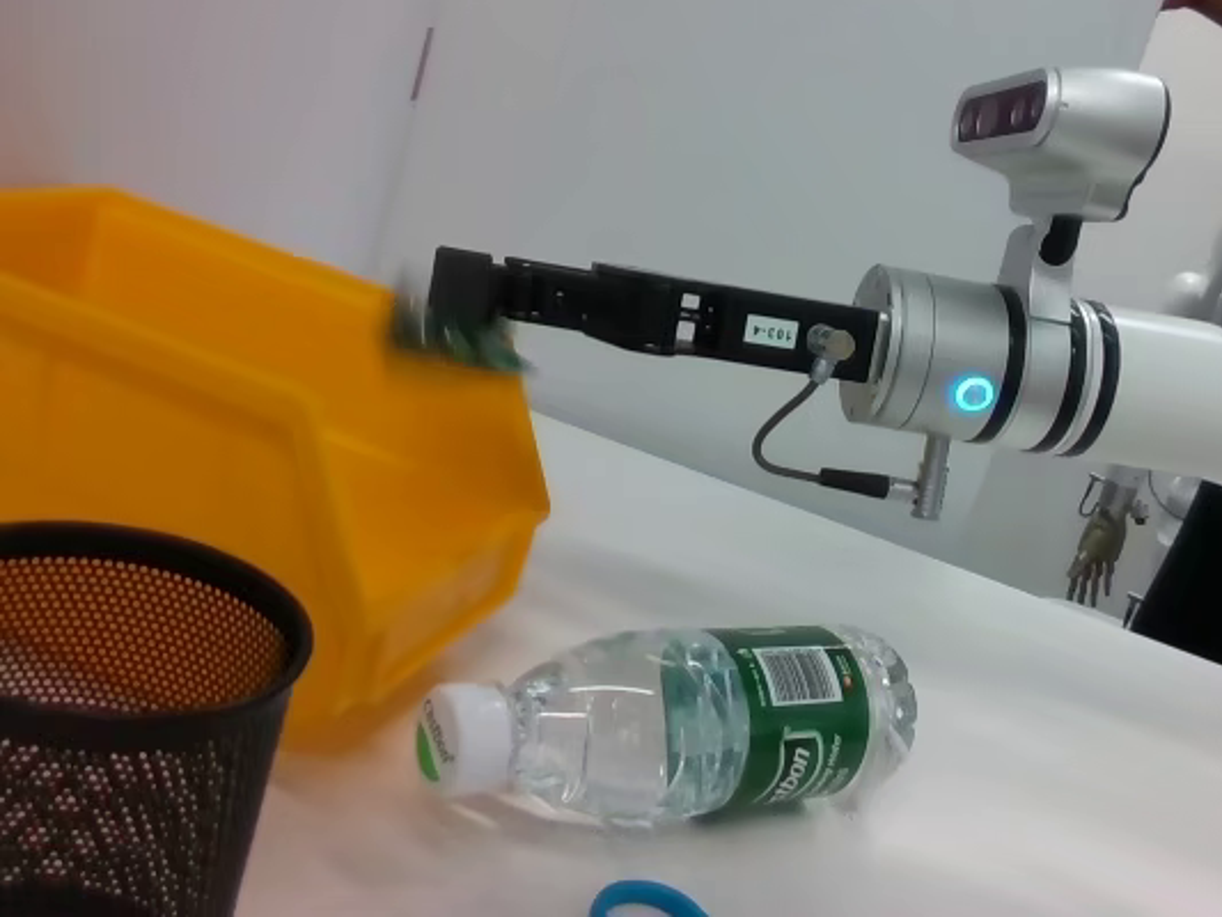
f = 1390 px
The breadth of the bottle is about 0.062 m.
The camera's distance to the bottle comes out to 0.440 m.
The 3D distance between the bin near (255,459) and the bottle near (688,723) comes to 0.155 m.
